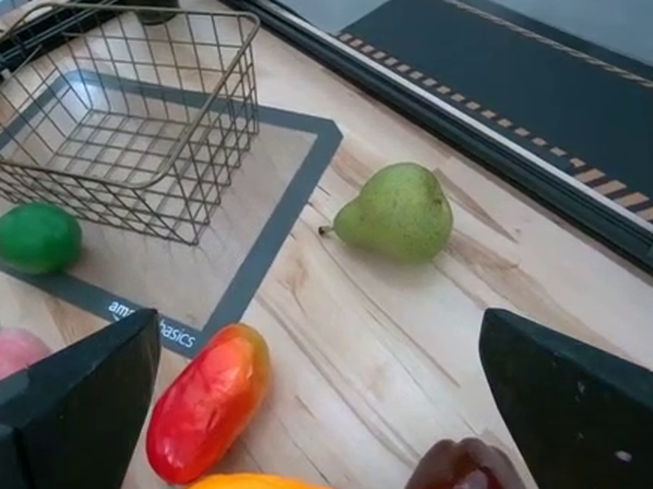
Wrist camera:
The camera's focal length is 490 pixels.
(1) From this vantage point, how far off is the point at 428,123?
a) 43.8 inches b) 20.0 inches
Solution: b) 20.0 inches
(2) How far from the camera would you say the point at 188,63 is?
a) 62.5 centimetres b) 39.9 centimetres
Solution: a) 62.5 centimetres
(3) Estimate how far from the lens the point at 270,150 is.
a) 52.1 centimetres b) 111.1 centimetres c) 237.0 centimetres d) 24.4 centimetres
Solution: a) 52.1 centimetres
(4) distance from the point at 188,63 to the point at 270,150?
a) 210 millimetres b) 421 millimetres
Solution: a) 210 millimetres
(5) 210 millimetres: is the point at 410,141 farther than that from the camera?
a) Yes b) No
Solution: a) Yes
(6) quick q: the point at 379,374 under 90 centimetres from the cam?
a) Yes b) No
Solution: a) Yes
